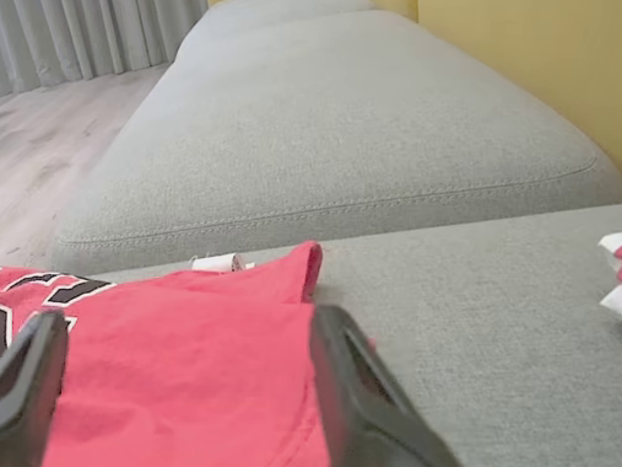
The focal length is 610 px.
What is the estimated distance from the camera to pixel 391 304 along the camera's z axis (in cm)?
32.3

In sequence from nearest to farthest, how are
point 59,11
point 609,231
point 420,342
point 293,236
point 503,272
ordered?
point 420,342
point 503,272
point 609,231
point 293,236
point 59,11

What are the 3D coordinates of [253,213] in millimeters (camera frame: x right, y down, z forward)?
(-54, -19, 570)

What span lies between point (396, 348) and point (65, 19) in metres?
3.659

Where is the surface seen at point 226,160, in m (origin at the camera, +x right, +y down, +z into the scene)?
(-0.088, -0.076, 0.635)

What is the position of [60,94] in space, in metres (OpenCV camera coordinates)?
(-1.372, -0.780, 3.213)

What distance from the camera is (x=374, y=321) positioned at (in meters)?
0.310

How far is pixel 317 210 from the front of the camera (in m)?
0.565

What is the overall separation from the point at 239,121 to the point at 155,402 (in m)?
0.522

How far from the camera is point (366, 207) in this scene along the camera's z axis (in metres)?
0.565

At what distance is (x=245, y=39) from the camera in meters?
1.307

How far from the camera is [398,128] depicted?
0.647 m

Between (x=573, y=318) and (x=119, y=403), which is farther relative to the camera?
(x=573, y=318)

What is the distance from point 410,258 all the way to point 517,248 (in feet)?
0.192

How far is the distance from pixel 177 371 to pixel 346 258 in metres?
0.159

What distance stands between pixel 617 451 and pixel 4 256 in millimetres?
1411

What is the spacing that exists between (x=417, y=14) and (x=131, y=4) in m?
2.362

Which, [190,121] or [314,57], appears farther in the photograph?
[314,57]

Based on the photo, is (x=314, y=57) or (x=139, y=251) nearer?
(x=139, y=251)

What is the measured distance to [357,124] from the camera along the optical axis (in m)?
0.663

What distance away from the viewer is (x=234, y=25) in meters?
1.705

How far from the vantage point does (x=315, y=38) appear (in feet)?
3.864

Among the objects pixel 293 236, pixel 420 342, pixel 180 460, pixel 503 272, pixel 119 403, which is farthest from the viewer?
pixel 293 236
